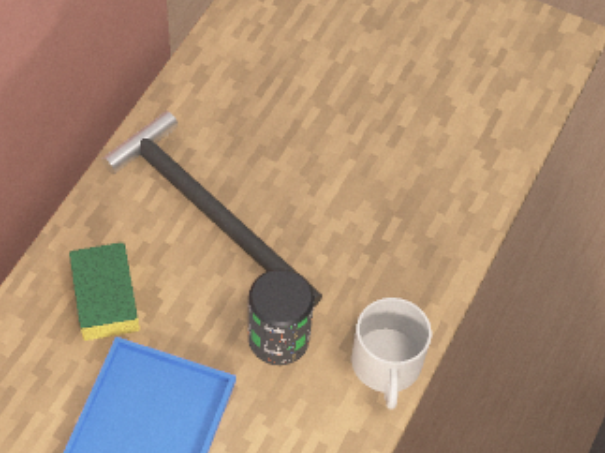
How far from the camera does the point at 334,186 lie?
61.35 inches

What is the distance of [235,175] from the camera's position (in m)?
1.56

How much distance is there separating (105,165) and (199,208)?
0.14 m

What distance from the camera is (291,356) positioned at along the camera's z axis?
140.3 centimetres

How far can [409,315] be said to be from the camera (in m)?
1.41

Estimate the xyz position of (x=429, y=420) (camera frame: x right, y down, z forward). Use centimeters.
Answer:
(24.9, 38.1, 237.9)

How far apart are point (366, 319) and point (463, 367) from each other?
1084mm

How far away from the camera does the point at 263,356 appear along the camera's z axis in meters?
1.41

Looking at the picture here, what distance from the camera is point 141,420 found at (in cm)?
137.4

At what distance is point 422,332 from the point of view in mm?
1401

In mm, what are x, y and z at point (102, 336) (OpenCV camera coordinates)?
(-240, 132, 1424)

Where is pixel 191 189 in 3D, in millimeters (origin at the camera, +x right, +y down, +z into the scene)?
(-140, -46, 1517)

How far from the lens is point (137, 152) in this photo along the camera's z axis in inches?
61.06

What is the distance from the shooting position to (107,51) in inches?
80.15
